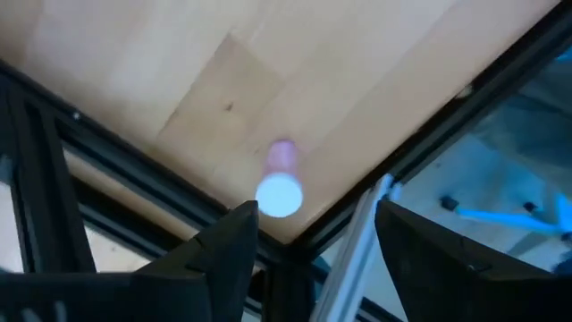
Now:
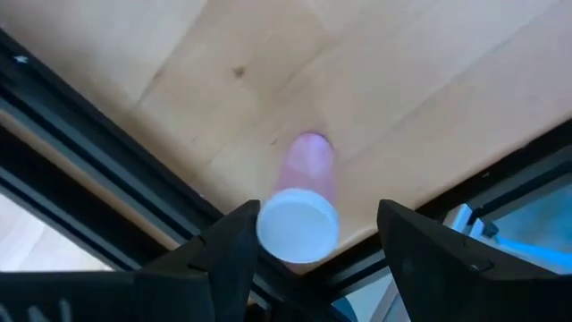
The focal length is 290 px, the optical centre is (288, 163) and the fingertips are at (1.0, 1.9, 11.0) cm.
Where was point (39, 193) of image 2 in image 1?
[100, 214]
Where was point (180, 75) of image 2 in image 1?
[189, 113]
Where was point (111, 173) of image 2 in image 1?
[145, 187]
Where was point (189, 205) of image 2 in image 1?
[203, 203]
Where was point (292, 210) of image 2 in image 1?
[275, 191]
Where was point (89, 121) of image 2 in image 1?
[127, 152]
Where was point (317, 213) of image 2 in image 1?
[292, 191]
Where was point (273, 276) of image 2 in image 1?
[269, 246]
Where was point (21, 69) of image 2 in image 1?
[78, 122]
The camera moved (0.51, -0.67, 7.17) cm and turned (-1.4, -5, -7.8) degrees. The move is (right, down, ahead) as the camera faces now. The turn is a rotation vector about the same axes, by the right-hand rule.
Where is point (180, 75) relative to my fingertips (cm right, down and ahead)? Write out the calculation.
Same point in image 1: (189, 113)
Lens distortion: small
Corrected for the turn = (189, 113) rotated by (1.4, 5, 7.8) degrees = (224, 96)
Shift in x = 224 - 180 = 44 px
Pixels from centre = 224 - 288 = -64 px
Depth = (focal length * move right - pixels from centre * move ahead) / shift = (290 * 0.51 - (-64) * 7.17) / 44 = (147.9 - (-458.88)) / 44 = 606.78 / 44 = 13.8 cm
Right of the camera = (x - centre x) * depth / focal length = (180 - 288) * 13.8 / 290 = -5.1 cm
Down from the camera = (y - centre y) * depth / focal length = (75 - 163) * 13.8 / 290 = -4.2 cm
Offset = (right, down, depth) - fingertips = (-5.1, -4.2, 13.8) - (1.0, 1.9, 11.0) = (-6.1, -6.1, 2.8) cm
Would the fingertips close on that exact spot? no
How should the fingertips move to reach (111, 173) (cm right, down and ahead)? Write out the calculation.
Same point in image 1: (145, 187)
Lens distortion: small
Corrected for the turn = (145, 187) rotated by (1.4, 5, 7.8) degrees = (174, 162)
Shift in x = 174 - 111 = 63 px
Pixels from centre = 174 - 288 = -114 px
Depth = (focal length * move right - pixels from centre * move ahead) / shift = (290 * 0.51 - (-114) * 7.17) / 63 = (147.9 - (-817.38)) / 63 = 965.28 / 63 = 15.3 cm
Right of the camera ~ -9.5 cm
Down from the camera ~ 0.5 cm
Offset = (right, down, depth) - fingertips = (-9.5, 0.5, 15.3) - (1.0, 1.9, 11.0) = (-10.5, -1.4, 4.3) cm
Would the fingertips close on that exact spot? no
